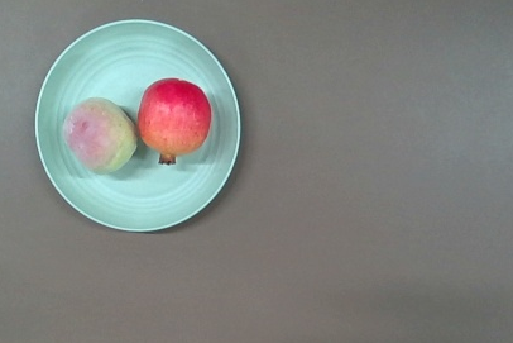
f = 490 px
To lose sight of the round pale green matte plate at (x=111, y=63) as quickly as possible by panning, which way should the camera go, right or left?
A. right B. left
A. right
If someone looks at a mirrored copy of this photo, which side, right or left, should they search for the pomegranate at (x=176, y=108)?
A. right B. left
A. right
